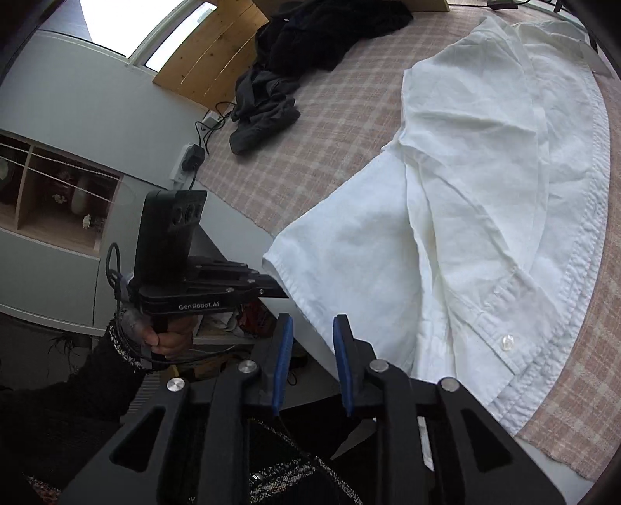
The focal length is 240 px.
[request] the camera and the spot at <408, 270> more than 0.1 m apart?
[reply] Yes
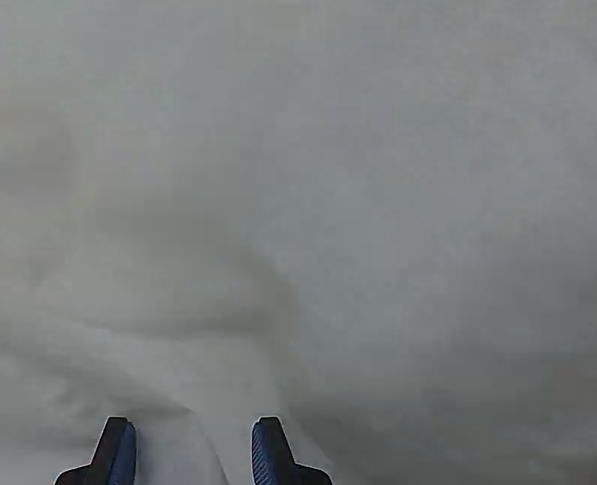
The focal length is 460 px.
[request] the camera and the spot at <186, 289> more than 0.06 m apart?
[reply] Yes
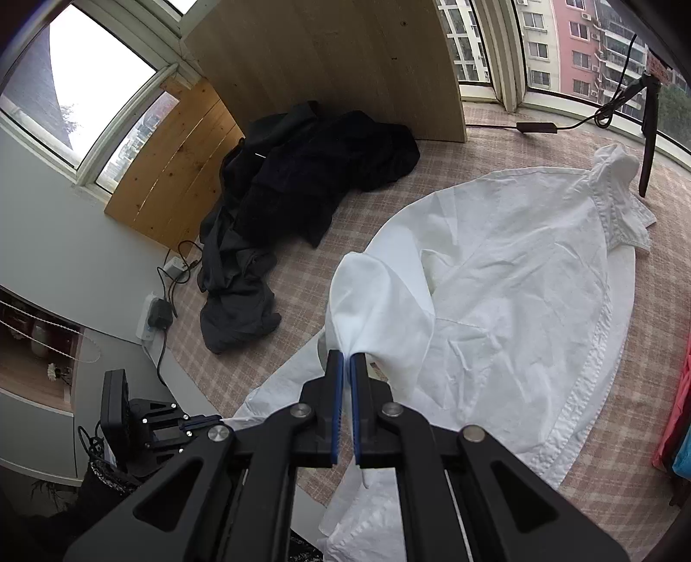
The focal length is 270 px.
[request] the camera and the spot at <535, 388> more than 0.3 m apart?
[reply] No
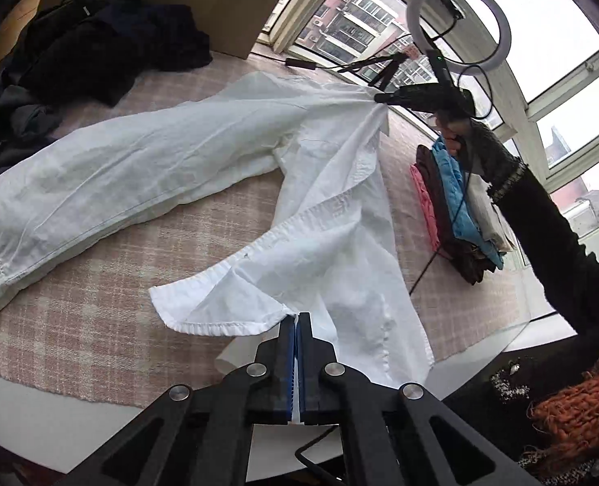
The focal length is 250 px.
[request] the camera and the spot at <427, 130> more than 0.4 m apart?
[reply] Yes
